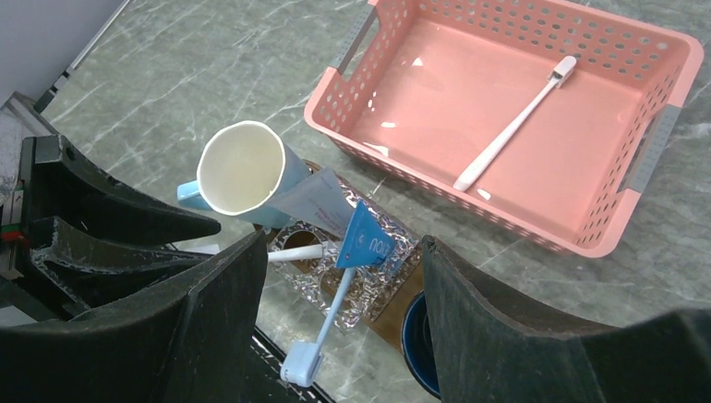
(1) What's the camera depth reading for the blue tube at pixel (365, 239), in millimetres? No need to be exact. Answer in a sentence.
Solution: Measured from the camera, the blue tube at pixel (365, 239) is 275 mm away.
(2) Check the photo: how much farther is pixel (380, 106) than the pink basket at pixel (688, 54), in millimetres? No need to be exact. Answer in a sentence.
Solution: The depth of pixel (380, 106) minus the depth of the pink basket at pixel (688, 54) comes out to 145 mm.
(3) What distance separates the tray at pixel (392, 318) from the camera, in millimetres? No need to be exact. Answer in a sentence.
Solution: Measured from the camera, the tray at pixel (392, 318) is 338 mm away.
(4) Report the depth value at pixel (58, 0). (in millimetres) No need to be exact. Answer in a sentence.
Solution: The camera is separated from pixel (58, 0) by 592 mm.
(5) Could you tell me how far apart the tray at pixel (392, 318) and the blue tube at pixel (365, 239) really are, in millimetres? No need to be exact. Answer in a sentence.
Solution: Between the tray at pixel (392, 318) and the blue tube at pixel (365, 239), the distance is 99 mm.
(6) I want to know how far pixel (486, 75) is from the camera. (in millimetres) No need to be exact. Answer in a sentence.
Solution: The camera sees pixel (486, 75) at a depth of 446 mm.
